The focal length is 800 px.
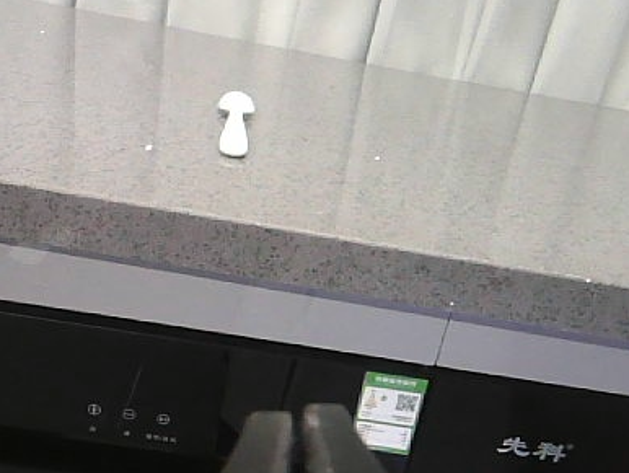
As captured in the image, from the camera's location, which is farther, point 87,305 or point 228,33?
point 228,33

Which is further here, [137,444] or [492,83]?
[492,83]

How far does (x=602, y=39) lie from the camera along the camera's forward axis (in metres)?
1.09

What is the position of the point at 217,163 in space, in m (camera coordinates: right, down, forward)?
(-0.072, -0.053, 0.596)

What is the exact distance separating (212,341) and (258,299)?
46 mm

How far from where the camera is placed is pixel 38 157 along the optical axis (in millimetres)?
537

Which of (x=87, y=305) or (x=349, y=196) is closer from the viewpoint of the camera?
(x=87, y=305)

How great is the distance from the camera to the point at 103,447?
577 millimetres

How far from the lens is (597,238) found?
583mm

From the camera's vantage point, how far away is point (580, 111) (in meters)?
1.05

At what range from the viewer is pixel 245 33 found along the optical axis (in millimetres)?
1088

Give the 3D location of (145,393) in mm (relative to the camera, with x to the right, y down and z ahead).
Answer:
(-118, 110, 561)

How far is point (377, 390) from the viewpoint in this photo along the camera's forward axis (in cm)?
54.0

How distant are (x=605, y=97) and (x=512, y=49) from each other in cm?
14.7

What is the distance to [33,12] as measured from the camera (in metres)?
0.99

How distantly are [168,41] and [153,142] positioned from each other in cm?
40.0

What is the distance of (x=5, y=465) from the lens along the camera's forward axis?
0.58 m

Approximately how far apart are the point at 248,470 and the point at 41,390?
50.2cm

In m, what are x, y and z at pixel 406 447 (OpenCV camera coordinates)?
(0.063, 0.146, 0.558)

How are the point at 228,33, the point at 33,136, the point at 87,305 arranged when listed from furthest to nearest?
1. the point at 228,33
2. the point at 33,136
3. the point at 87,305

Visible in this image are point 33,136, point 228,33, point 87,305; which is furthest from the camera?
point 228,33

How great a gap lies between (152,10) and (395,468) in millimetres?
733

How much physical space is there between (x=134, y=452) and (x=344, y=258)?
0.22 meters
